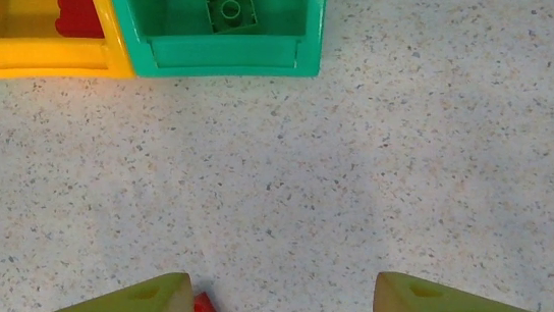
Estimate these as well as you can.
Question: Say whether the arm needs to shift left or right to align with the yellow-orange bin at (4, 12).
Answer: Left!

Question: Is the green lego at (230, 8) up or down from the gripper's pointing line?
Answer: For pointing at the green lego at (230, 8), the required vertical shift in the end effector's frame is up.

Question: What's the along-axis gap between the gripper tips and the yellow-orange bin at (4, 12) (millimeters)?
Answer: 237 mm or so.

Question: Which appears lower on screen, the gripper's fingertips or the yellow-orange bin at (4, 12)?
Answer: In the photo, the gripper's fingertips appear lower than the yellow-orange bin at (4, 12).

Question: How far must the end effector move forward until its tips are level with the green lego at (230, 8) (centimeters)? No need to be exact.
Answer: 22 cm more.

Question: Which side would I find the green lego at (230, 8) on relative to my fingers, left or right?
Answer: Left, I think.

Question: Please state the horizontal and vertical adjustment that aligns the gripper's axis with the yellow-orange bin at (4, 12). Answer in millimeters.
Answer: Move the gripper 204 mm left and 31 mm up.

